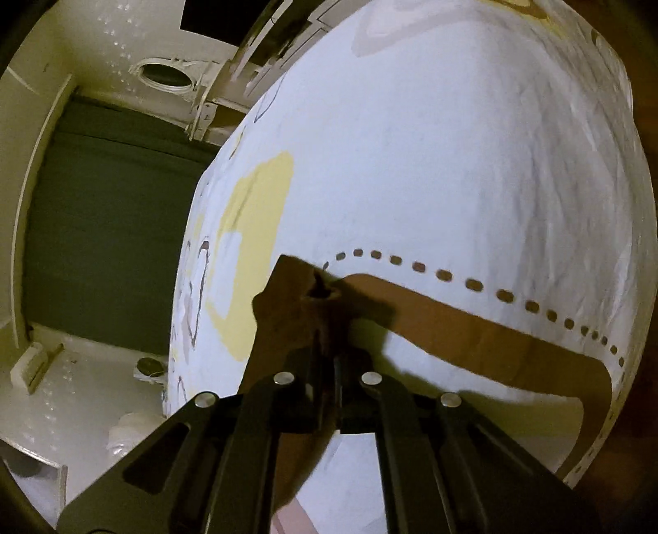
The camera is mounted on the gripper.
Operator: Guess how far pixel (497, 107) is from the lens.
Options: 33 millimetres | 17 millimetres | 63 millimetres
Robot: 63 millimetres
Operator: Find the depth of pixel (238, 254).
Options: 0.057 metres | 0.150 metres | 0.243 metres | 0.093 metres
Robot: 0.243 metres
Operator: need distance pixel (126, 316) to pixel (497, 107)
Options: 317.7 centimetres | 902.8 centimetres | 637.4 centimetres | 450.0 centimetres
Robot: 317.7 centimetres
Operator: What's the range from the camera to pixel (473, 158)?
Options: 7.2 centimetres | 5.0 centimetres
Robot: 7.2 centimetres
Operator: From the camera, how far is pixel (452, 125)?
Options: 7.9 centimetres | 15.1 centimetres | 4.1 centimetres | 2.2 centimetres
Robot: 7.9 centimetres
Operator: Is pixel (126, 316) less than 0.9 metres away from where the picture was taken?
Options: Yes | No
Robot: No
